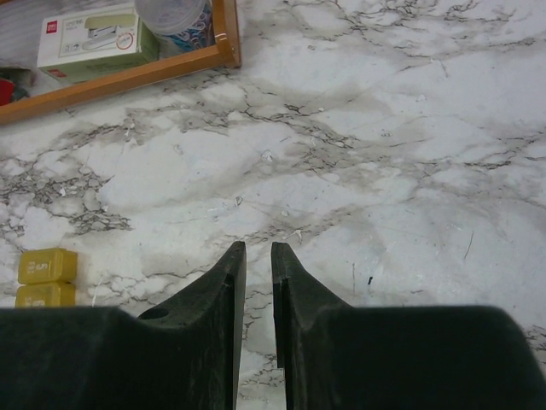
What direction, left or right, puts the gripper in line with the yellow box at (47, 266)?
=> Left
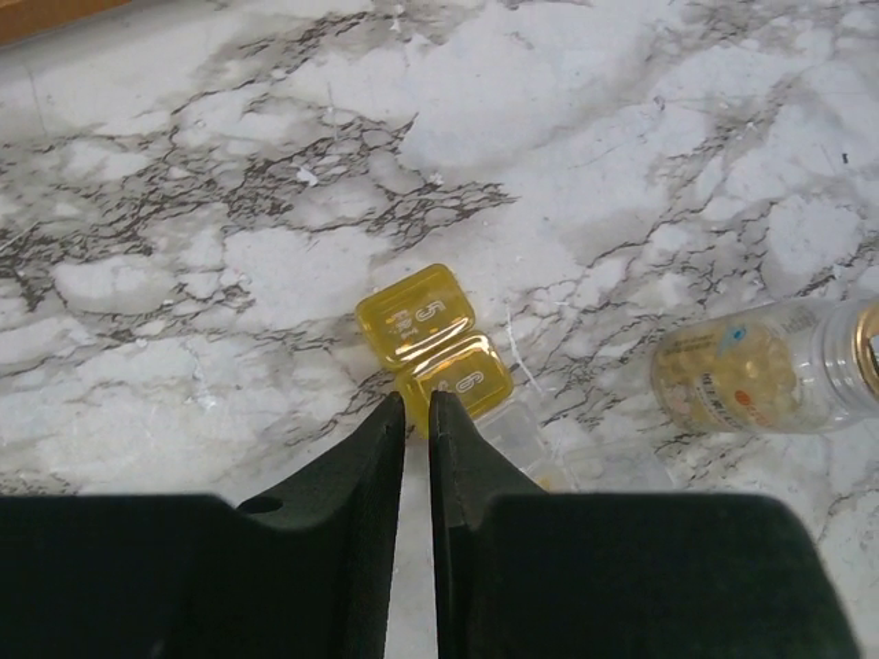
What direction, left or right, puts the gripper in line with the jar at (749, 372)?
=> Right
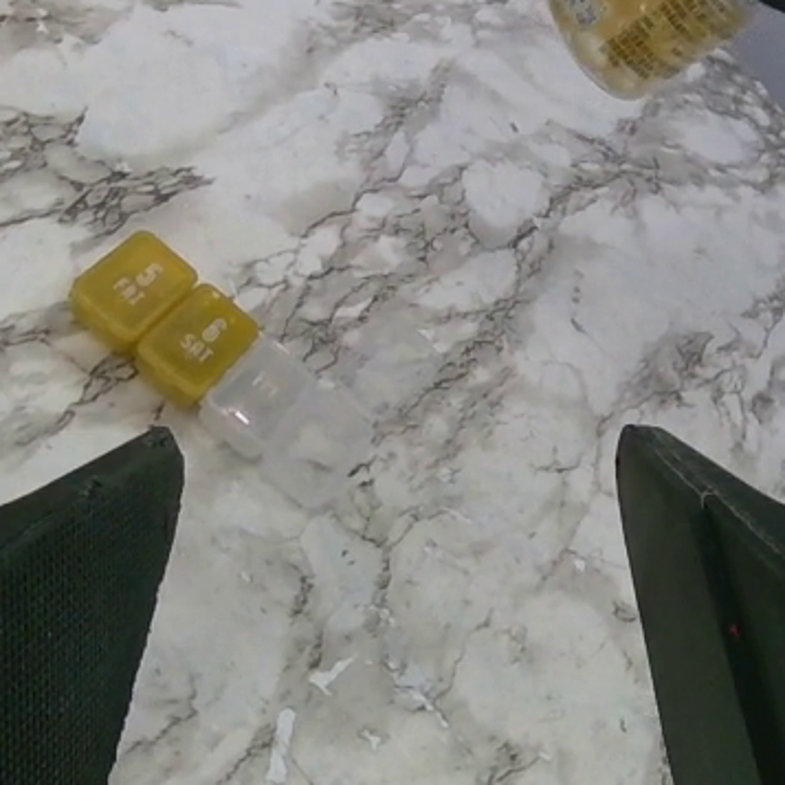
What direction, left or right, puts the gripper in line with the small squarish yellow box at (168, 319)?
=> Left
